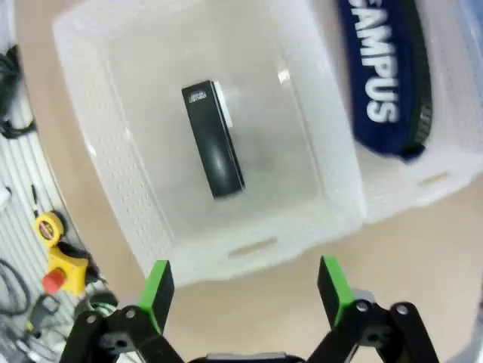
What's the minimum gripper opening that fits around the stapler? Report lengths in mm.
About 32 millimetres.
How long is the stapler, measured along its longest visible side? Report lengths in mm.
About 108 millimetres.
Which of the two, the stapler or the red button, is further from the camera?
The red button.
